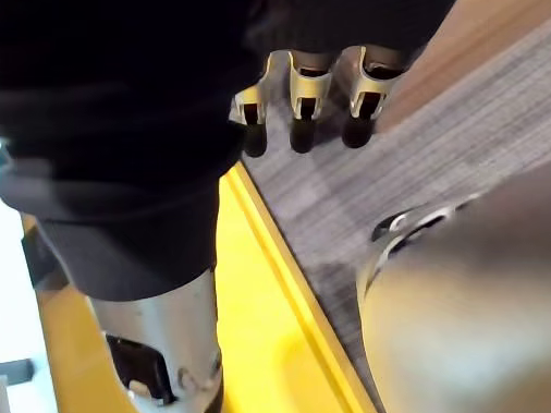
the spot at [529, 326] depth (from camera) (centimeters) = 9.5
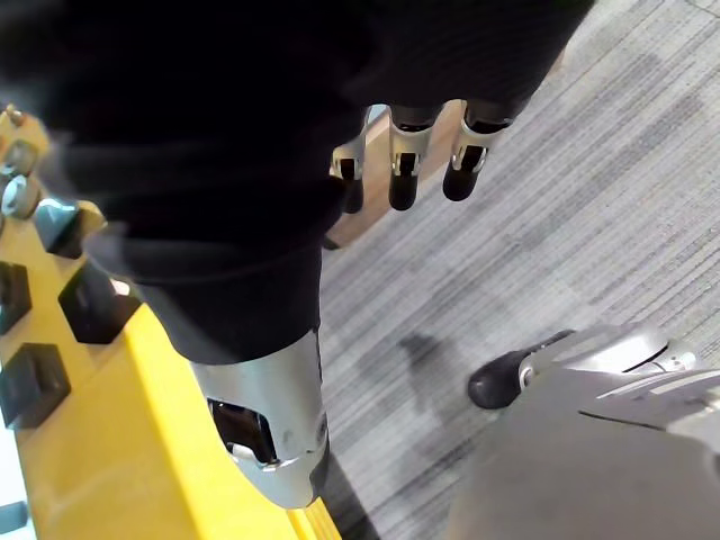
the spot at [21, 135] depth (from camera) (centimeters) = 81.2
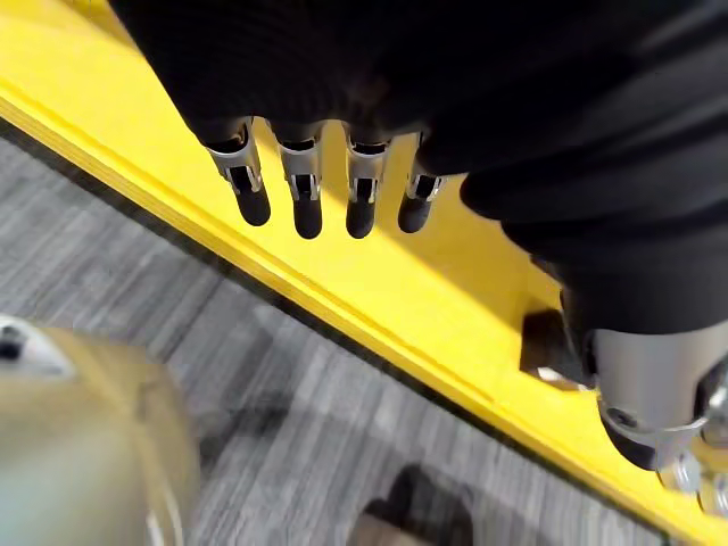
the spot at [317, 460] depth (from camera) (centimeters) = 56.8
